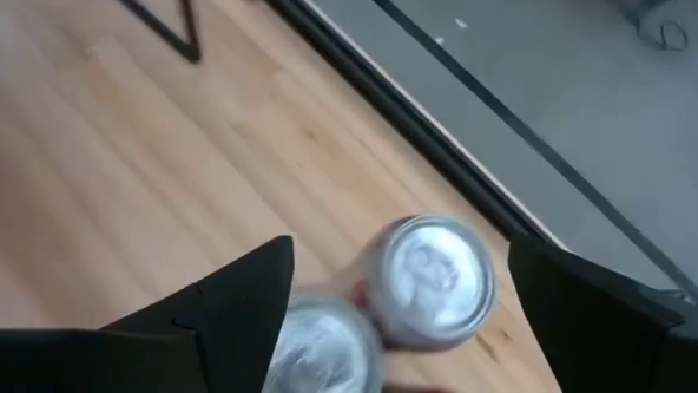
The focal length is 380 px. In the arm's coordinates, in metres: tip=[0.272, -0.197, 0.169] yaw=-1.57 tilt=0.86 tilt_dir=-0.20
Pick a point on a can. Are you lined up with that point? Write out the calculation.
Can: pixel (423, 276)
Going straight down, the gripper lands at: (359, 293)
Gap right in the picture ≈ 0.027 m
Gap up in the picture ≈ 0.007 m
Picture right, in the arm's axes = (cos(yaw), sin(yaw)) = (cos(-1.57), sin(-1.57)) = (0.001, -1.000)
Picture up, in the arm's axes = (-sin(yaw), cos(yaw)) = (1.000, 0.001)
Move = gap right · picture right + gap up · picture up = 0.027 · (0.001, -1.000) + 0.007 · (1.000, 0.001) = (0.007, -0.027) m
Target = tip + move = (0.272, -0.197) + (0.007, -0.027) = (0.279, -0.224) m
Length of the move = √(0.007² + (-0.027)²) = 0.028 m
Lined up (within 0.02 m)? 0.028 ≥ 0.02, so no
